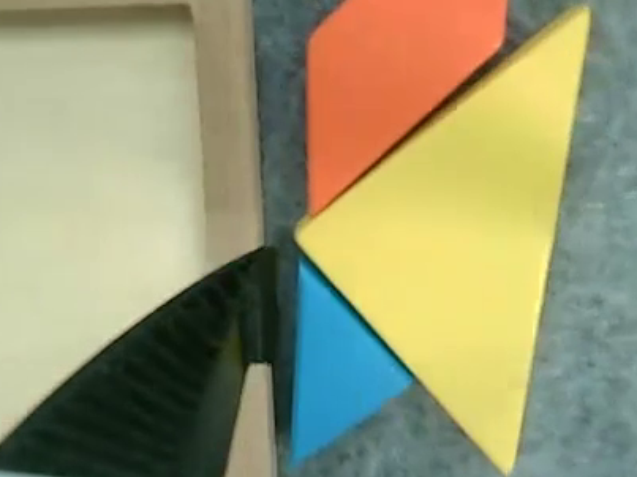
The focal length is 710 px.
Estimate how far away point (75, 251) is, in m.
0.15
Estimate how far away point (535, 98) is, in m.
0.13
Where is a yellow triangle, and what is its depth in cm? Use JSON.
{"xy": [463, 248], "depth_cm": 13.6}
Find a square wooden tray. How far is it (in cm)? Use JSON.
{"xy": [226, 103], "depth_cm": 13.4}
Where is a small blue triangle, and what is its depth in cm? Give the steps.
Pixel: (334, 365)
Endpoints: (294, 361), (399, 365)
Apparent size = √((399 - 294)² + (365 - 361)²) = 105 px
Actual size ≈ 2.1 cm
Distance from the camera = focal length · actual size / apparent size = 710 · 2.1 / 105 = 14.2 cm
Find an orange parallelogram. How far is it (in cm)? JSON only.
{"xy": [408, 57], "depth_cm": 12.8}
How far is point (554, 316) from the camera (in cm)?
14.8
